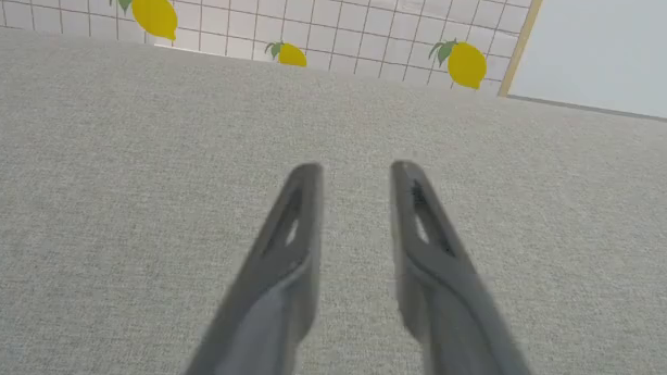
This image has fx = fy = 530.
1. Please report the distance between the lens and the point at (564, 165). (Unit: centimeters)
41 cm.
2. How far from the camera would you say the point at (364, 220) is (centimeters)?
31 cm.
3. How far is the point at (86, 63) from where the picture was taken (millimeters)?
424 mm.
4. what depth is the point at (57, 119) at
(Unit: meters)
0.35 m.
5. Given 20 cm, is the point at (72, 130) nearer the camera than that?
No.
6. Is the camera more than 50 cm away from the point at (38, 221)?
No.
